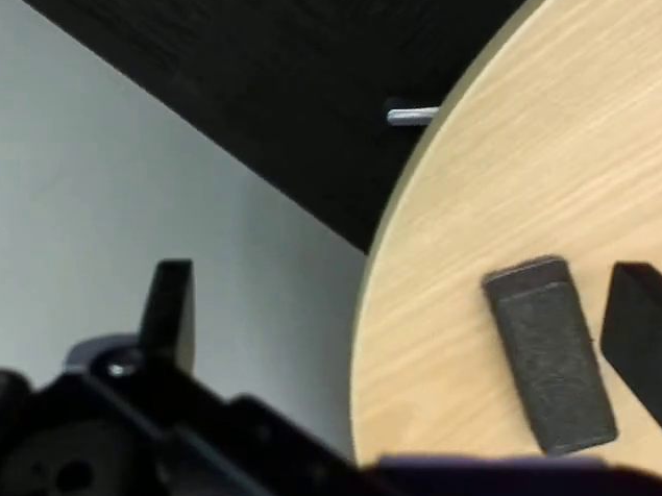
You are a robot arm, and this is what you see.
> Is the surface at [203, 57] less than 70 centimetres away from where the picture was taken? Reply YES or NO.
NO
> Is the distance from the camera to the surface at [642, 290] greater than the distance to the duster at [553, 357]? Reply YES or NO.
NO
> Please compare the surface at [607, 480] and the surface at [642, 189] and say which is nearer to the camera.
surface at [607, 480]
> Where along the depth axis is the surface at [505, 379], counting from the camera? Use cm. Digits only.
52.3
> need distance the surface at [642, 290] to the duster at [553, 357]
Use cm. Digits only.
35.4
